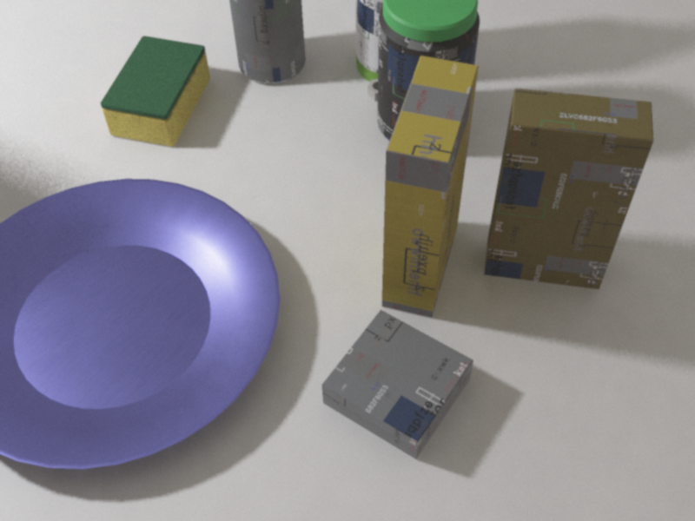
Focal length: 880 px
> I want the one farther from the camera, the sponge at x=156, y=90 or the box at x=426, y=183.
The sponge.
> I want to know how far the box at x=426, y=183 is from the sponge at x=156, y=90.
33.0 centimetres.
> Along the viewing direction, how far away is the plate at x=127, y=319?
68.0 centimetres.
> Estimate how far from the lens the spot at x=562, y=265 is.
67.9 centimetres.
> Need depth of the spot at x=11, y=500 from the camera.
59.7 centimetres.
